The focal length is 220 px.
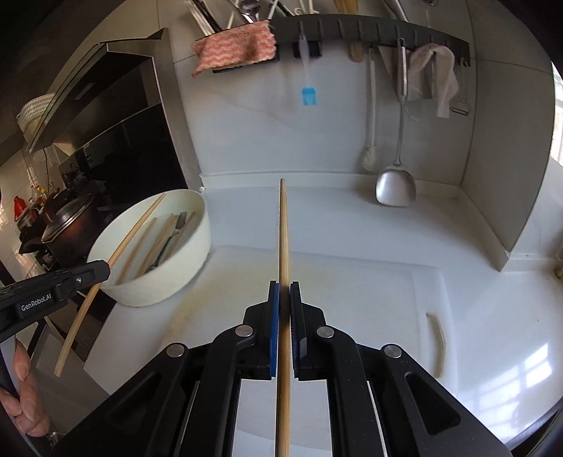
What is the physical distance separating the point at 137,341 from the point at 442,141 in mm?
740

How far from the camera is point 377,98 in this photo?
36.1cm

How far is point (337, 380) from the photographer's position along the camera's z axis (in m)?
0.053

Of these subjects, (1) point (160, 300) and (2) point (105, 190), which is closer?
(1) point (160, 300)

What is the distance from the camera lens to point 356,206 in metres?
0.448

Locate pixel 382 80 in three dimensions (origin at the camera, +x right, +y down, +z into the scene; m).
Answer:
(0.211, -0.338, 0.328)

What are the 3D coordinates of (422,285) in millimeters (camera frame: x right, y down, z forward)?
(207, 68, 269)

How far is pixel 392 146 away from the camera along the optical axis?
423 mm

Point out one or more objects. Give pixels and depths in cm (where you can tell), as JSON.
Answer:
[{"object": "white cutting board", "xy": [369, 291], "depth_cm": 27.7}, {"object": "wall rack", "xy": [369, 30]}, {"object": "blue brush", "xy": [309, 95], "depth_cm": 34.8}, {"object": "steel spatula", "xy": [395, 186], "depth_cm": 40.5}, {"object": "bowl", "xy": [183, 277], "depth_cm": 31.2}]

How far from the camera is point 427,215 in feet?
1.328

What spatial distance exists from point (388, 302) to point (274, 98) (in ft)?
1.527

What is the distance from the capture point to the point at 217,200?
0.538 metres

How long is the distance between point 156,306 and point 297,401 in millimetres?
263

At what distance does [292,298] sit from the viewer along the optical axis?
4.02 inches

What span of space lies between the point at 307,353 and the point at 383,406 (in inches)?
1.36

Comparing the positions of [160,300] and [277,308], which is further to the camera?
[160,300]

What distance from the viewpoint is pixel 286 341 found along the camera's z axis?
0.094 metres

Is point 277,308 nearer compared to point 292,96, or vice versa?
point 277,308
